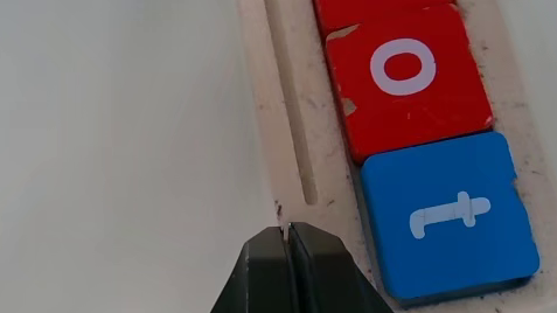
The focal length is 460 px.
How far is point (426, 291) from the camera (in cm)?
9.4
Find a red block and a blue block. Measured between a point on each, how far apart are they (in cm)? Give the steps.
Red block: at (404, 74), depth ≈ 10.4 cm
Blue block: at (448, 217), depth ≈ 9.6 cm
Difference in the image plane ≈ 3.3 cm
Depth difference = 10.4 − 9.6 = 0.8 cm
Distance = √(difference in the image plane² + depth difference²) = √(3.3² + 0.8²) = 3.4 cm
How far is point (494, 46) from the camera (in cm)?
11.1
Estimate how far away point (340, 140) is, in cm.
10.9
